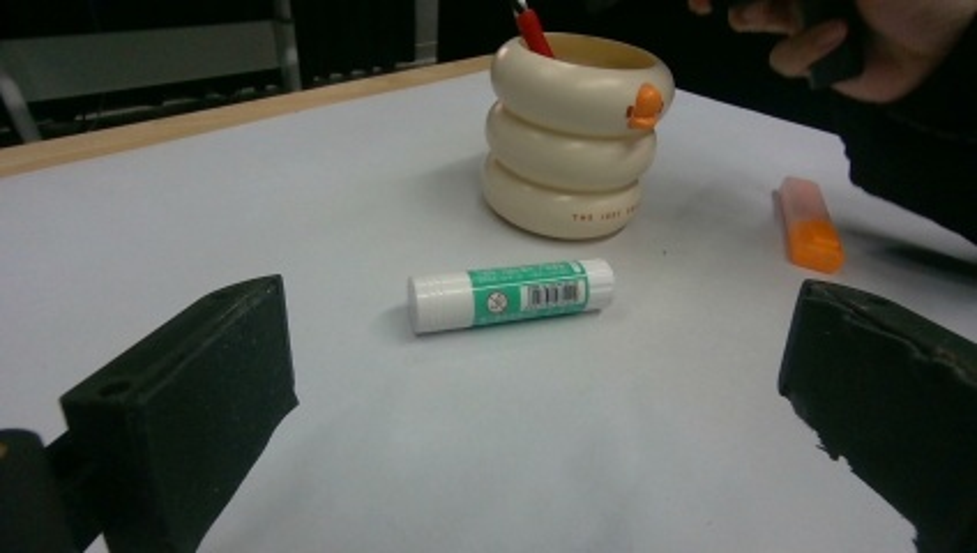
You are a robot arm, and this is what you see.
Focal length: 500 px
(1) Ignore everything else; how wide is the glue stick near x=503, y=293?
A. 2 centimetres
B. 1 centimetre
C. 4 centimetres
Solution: A.
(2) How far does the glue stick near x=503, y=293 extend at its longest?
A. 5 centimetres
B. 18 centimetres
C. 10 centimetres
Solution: C.
